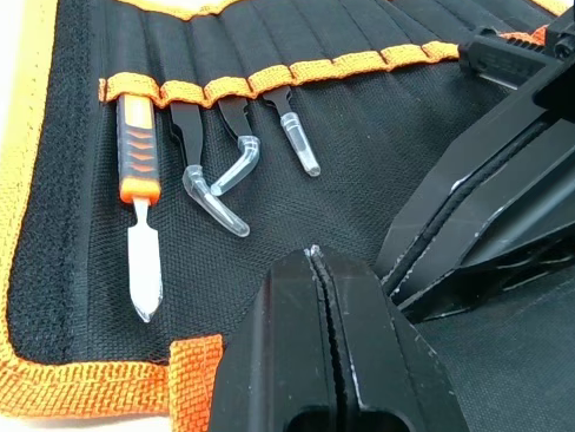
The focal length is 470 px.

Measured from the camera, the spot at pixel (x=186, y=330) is 3.7 inches away.
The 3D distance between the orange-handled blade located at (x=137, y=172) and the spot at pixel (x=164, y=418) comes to 2.4 inches.
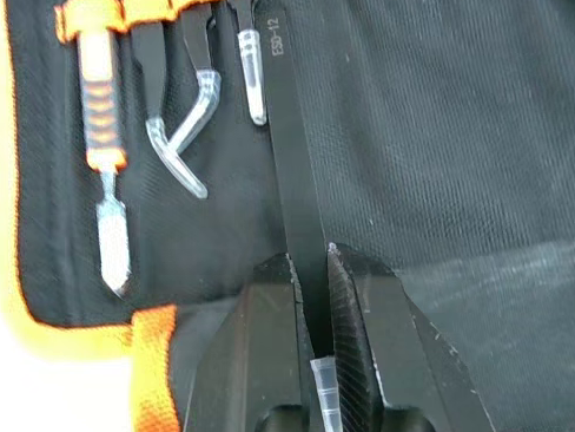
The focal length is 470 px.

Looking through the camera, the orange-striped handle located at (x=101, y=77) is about 4.7 inches away.
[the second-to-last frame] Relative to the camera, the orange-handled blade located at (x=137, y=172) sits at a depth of 4.6 inches.
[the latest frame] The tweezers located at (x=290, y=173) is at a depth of 4.4 inches.
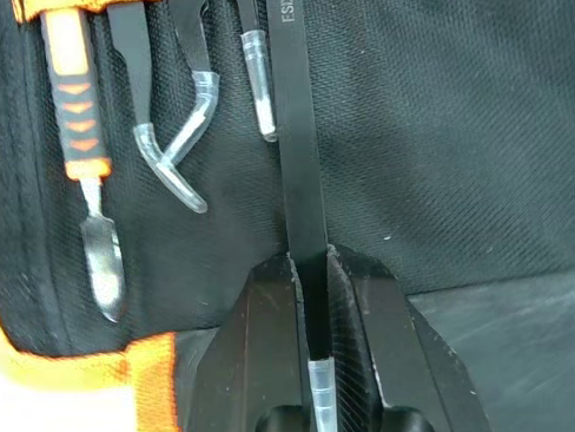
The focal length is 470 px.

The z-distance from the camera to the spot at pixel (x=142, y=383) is 4.2 inches.
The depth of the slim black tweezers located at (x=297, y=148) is 4.1 inches.
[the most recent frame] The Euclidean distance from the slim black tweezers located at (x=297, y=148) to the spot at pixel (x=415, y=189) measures 1.1 inches.
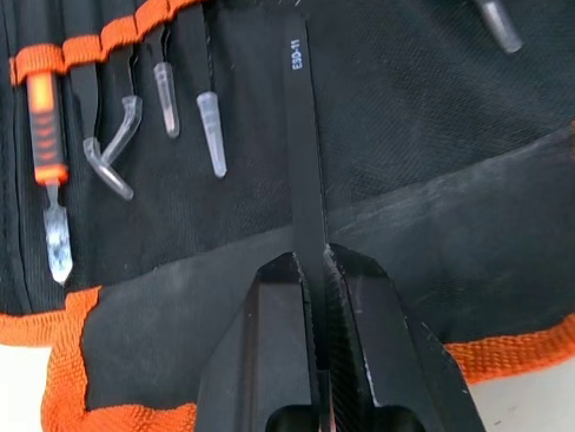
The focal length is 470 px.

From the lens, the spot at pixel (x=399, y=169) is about 4.5 inches away.
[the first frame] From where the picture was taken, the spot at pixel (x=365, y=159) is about 5.2 inches away.
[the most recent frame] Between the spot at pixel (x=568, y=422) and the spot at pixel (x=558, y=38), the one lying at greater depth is the spot at pixel (x=558, y=38).
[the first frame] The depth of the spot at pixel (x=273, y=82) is 5.8 inches.
